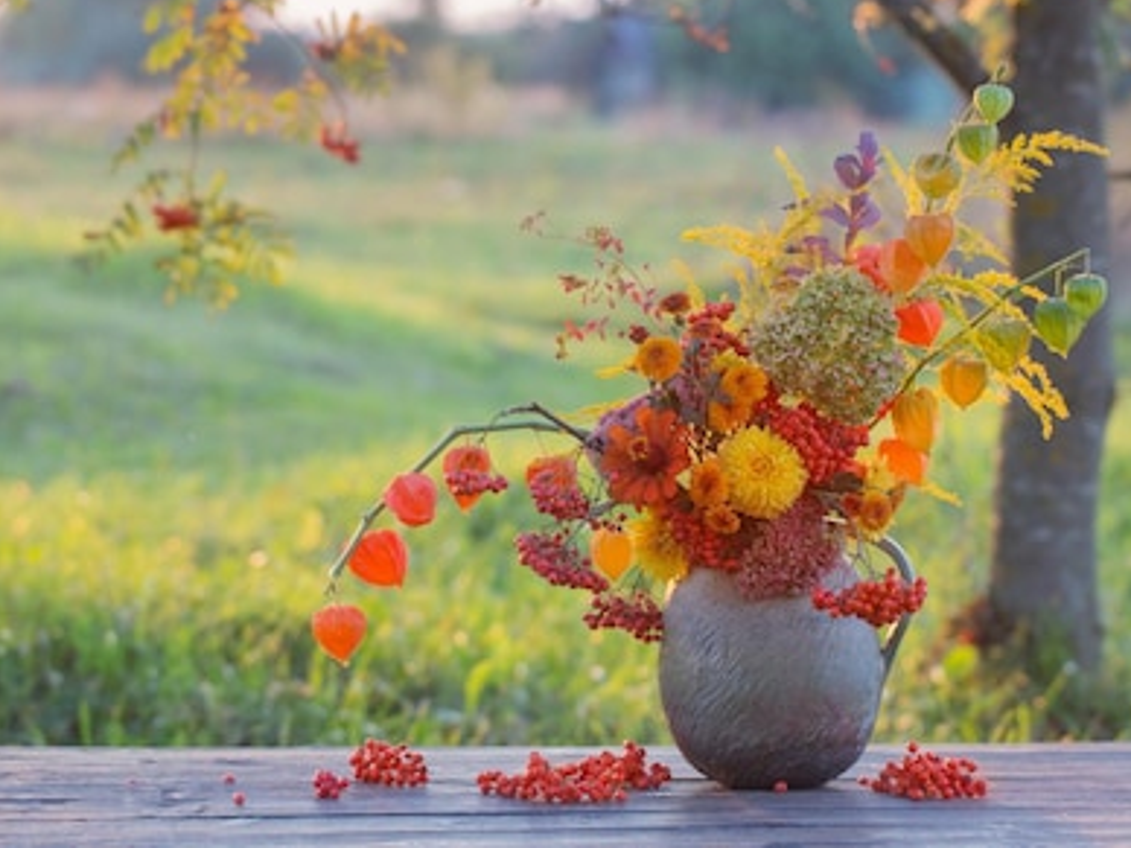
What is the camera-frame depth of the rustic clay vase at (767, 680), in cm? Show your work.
Edges: (658, 651), (898, 651)
Real span parallel to the image plane ≈ 26.4 cm
Apparent span = 898 - 658 = 240 px
Focal length ≈ 2200 px
Depth = focal length × real span / apparent span = 2200 × 26.4 / 240 = 242.0 cm
